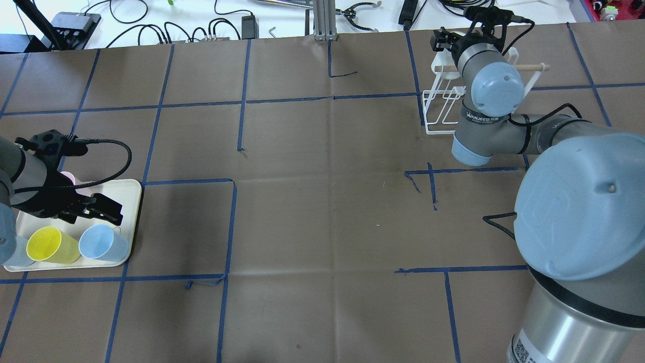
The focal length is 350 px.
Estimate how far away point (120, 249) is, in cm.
78.7
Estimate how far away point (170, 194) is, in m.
0.888
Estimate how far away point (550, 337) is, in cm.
33.5
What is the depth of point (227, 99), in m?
1.001
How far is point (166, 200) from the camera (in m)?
0.879
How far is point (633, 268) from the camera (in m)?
0.252
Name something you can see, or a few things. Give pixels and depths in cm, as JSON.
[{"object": "aluminium frame post", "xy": [324, 10], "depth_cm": 97.2}, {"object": "black power adapter", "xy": [250, 27], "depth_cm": 120.0}]
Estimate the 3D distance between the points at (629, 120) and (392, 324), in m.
0.802
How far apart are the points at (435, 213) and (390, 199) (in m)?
0.108
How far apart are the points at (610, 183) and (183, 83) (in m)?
1.041
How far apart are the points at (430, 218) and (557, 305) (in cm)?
50.9
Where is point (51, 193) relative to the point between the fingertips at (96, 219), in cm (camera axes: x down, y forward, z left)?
-5.3, -14.3, -2.6
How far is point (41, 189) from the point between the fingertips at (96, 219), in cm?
17.3
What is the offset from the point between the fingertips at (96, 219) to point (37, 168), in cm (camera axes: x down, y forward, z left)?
-9.0, -16.8, -2.5
